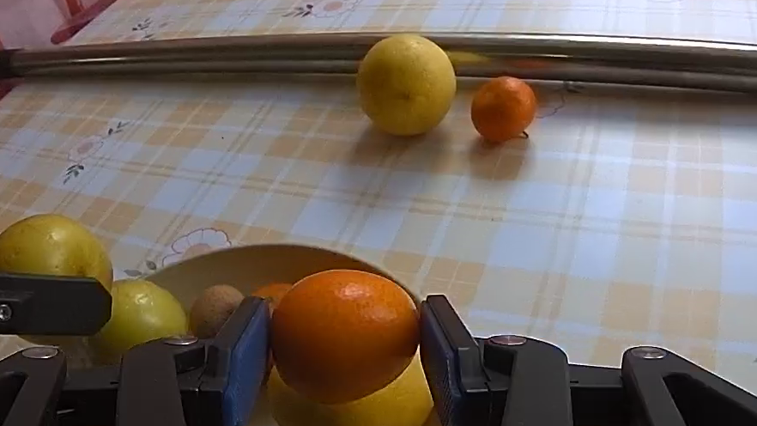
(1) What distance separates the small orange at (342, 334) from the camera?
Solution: Roughly 12.8 centimetres
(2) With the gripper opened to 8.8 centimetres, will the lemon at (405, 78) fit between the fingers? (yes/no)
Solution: Yes
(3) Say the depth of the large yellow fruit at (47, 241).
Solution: Roughly 20.0 centimetres
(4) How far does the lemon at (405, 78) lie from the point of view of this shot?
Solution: Roughly 33.4 centimetres
